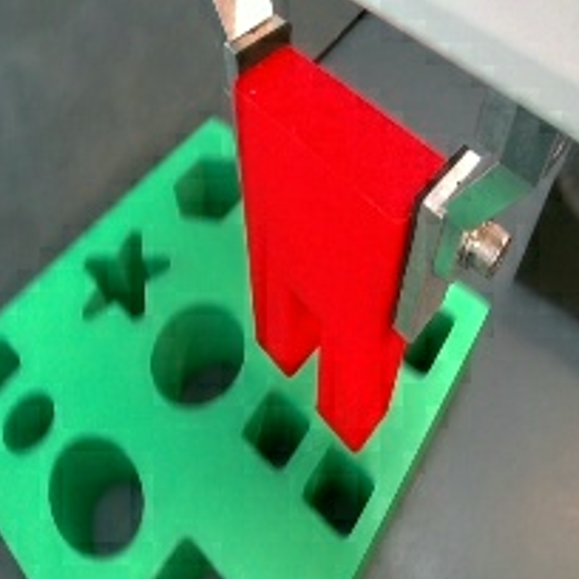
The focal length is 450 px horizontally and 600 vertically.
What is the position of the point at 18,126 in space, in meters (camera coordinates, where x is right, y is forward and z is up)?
(-0.184, 0.309, 0.083)

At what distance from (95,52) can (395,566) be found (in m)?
0.334

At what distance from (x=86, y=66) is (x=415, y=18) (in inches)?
12.79

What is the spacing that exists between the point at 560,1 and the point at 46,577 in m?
0.236

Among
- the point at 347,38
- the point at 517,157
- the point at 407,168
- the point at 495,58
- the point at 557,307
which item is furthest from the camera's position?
the point at 347,38

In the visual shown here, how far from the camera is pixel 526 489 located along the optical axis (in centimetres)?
24.8

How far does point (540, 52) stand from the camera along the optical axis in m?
0.063

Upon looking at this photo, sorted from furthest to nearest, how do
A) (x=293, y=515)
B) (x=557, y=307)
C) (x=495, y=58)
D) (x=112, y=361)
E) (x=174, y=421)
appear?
(x=557, y=307) → (x=112, y=361) → (x=174, y=421) → (x=293, y=515) → (x=495, y=58)

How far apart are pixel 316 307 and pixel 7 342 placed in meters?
0.208

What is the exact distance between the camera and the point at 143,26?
36.3 cm

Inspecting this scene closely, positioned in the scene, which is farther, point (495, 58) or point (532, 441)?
point (532, 441)

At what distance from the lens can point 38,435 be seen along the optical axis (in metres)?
0.258

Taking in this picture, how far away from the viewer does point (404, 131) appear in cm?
12.4

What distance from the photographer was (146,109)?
0.363 metres

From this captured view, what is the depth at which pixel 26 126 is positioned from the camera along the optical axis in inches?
12.27

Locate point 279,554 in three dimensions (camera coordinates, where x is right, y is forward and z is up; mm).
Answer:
(-4, 195, -89)

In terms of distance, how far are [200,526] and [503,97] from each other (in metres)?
0.181

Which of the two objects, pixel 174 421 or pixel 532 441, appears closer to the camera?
pixel 174 421

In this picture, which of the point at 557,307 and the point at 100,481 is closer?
the point at 100,481

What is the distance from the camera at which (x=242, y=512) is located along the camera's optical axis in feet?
0.672

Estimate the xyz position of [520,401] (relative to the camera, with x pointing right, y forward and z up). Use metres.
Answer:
(0.147, 0.274, -0.053)

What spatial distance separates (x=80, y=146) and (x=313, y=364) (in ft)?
0.716

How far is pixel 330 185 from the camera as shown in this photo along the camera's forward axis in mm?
121
